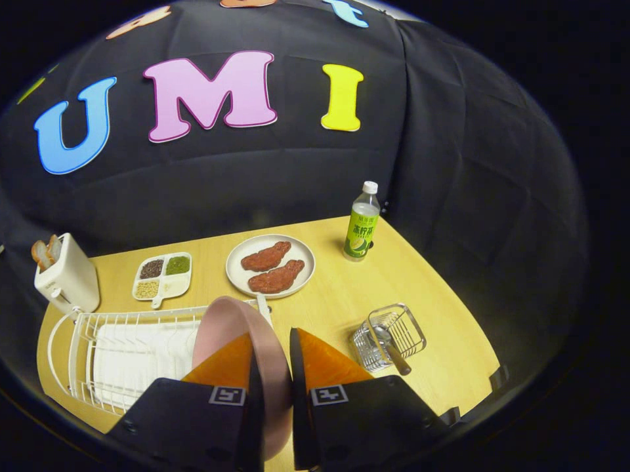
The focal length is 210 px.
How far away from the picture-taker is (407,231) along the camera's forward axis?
2.963 feet

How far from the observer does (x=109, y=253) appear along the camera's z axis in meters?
0.434

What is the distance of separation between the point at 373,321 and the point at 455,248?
2.124ft

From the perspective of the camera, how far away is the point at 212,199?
0.532 metres

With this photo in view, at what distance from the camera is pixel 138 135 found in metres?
0.321

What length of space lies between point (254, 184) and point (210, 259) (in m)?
0.268

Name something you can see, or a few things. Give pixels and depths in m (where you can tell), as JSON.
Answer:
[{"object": "small wire basket", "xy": [389, 335]}, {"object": "round pink plate", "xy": [231, 321]}, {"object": "white wire dish rack", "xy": [117, 357]}, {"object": "white cap", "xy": [371, 187], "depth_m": 0.398}]

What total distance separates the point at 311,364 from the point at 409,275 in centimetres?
45.1

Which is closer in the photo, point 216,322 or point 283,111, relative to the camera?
point 216,322

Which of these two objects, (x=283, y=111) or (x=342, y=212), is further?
(x=342, y=212)

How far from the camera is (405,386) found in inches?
2.36

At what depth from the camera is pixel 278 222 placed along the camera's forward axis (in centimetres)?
69.2

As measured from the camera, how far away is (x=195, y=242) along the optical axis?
1.648 ft

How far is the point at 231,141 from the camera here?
0.463 m

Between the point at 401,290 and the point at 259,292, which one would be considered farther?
the point at 401,290

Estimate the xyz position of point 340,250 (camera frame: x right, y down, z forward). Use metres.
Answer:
(0.067, 0.043, 0.549)

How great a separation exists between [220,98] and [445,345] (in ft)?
2.540

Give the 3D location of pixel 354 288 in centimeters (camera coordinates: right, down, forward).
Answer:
(8.5, 12.4, 43.8)
